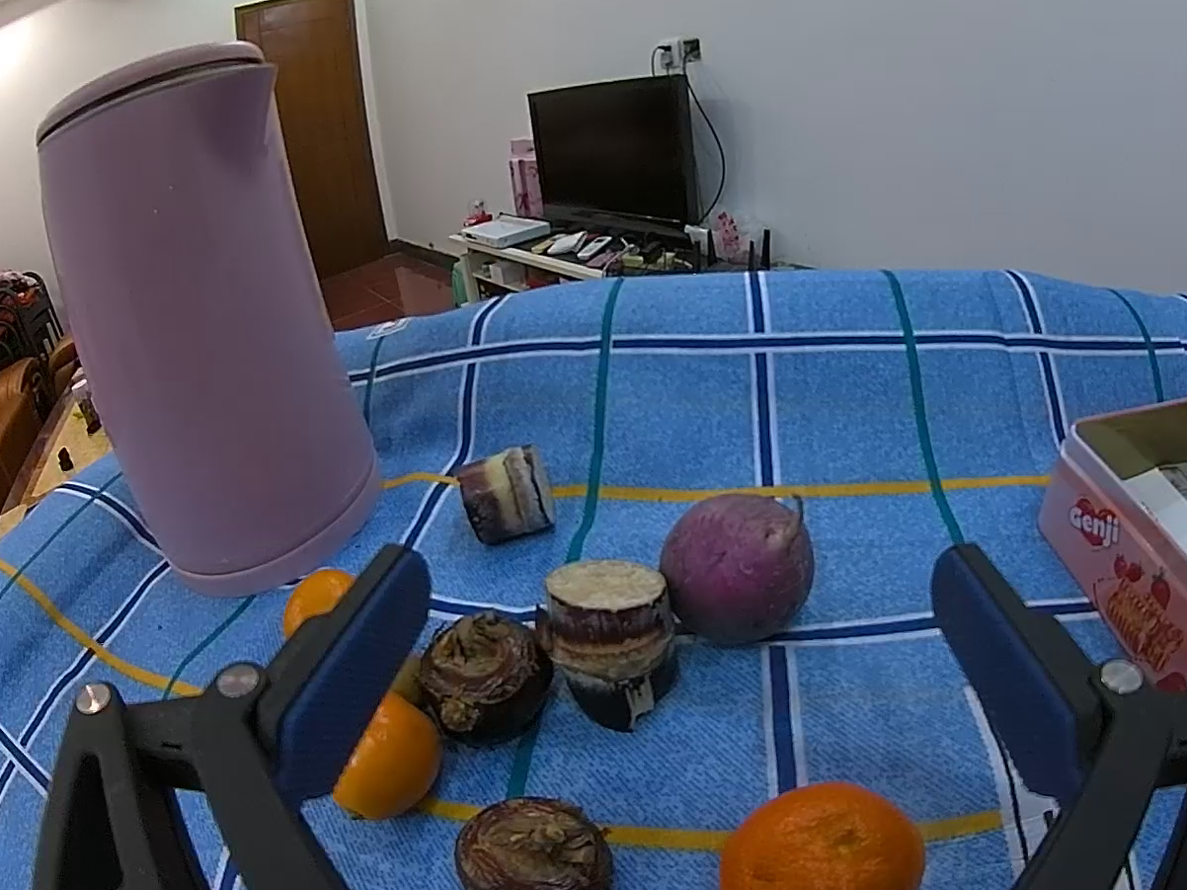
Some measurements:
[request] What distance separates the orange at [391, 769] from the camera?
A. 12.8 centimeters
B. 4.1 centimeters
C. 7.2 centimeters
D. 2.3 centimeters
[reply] A
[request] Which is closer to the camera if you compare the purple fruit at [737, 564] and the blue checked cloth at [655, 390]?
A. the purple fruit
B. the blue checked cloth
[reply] A
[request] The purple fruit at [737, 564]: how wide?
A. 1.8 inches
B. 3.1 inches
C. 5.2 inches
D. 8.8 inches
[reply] A
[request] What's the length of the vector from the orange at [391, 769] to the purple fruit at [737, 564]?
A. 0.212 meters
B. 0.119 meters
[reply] B
